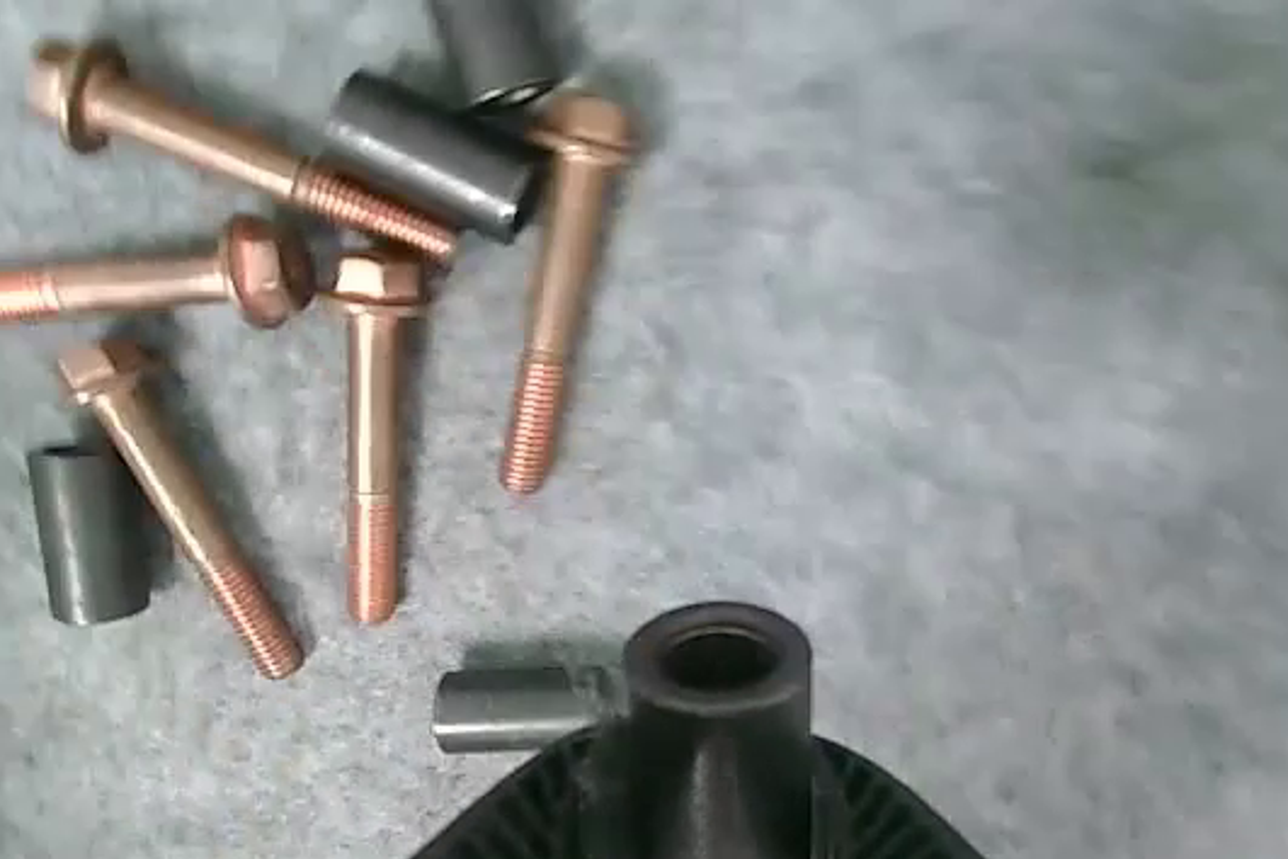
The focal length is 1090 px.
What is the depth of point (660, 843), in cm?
11.8
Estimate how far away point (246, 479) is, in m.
0.227
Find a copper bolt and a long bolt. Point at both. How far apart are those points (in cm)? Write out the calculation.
Copper bolt: pixel (103, 374), depth ≈ 20.4 cm
Long bolt: pixel (588, 134), depth ≈ 19.1 cm
Difference in the image plane ≈ 10.1 cm
Depth difference = 20.4 − 19.1 = 1.3 cm
Distance = √(difference in the image plane² + depth difference²) = √(10.1² + 1.3²) = 10.2 cm
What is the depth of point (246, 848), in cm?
25.4
